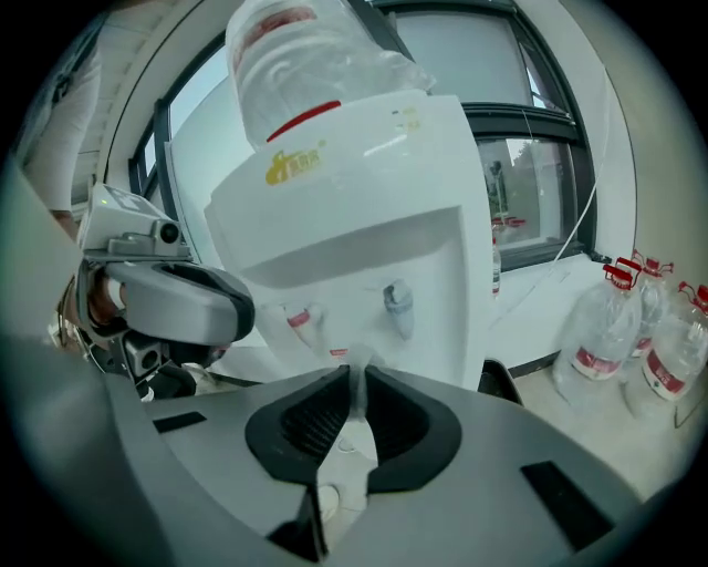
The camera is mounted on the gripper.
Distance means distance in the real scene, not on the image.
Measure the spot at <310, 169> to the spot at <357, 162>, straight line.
4.3 centimeters
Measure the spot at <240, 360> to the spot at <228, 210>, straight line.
105.7 centimeters
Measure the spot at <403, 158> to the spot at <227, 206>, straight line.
18.5 centimeters
